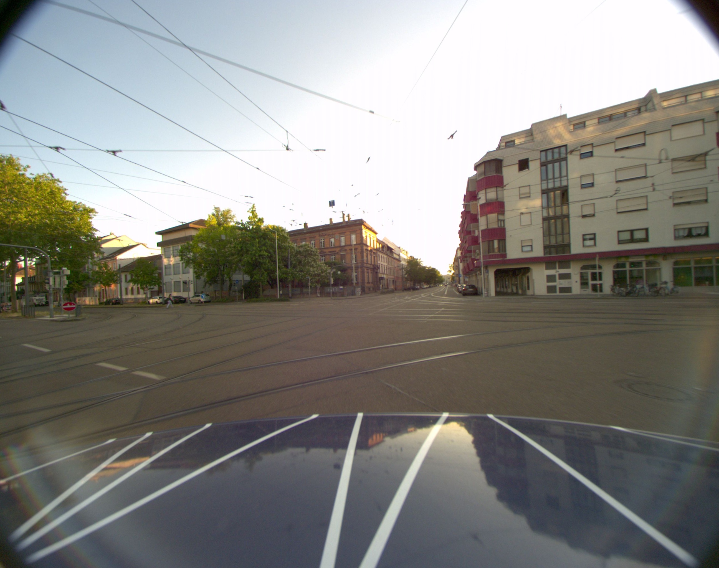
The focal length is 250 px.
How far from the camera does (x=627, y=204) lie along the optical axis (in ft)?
73.3

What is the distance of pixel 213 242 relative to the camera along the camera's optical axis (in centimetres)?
3832

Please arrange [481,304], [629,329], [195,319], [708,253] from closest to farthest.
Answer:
[629,329], [195,319], [481,304], [708,253]

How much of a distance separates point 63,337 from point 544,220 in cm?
3535

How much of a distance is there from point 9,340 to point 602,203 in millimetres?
40202

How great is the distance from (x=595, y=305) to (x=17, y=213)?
147 feet

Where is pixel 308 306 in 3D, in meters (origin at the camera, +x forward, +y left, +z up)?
(23.89, 5.02, -1.81)

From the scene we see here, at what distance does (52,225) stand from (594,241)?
55.0 meters

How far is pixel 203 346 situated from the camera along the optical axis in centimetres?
783

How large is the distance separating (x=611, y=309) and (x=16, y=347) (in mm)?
24932

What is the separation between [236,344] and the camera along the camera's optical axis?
8.11 m

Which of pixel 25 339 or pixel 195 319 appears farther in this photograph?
pixel 195 319

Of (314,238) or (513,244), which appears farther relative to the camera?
(314,238)

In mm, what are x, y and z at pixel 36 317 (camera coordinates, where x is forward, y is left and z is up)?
(20912, 26846, -2562)

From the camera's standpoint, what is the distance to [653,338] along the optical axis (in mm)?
6534

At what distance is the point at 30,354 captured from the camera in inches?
305

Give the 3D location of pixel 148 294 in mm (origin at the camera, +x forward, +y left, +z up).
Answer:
(58124, 48856, -1849)

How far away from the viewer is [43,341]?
10.1m

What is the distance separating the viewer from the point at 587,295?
2088 centimetres

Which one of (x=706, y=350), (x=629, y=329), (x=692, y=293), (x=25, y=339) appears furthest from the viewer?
(x=692, y=293)

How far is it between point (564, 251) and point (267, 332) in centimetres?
2798

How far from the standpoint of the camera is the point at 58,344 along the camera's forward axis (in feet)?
30.2

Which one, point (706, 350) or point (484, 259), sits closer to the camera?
point (706, 350)
